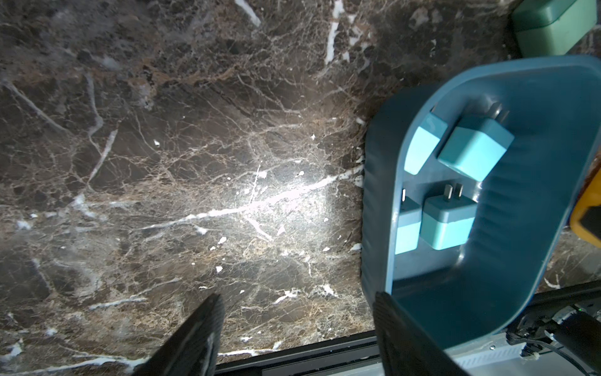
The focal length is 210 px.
Query: Which side of the frame, left or right, holds the smooth teal bin at (x=464, y=289)?
Result: Right
Query: If the smooth teal bin at (x=464, y=289) were pushed sideways toward the image's nearest edge, would it go left or right?
Result: Right
Query: Is it false that the light blue plug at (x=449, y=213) sits left of the photo's centre?
Result: Yes
Query: When the light blue plug is dragged toward the photo's centre, which side of it leads, left or right?
Result: Left
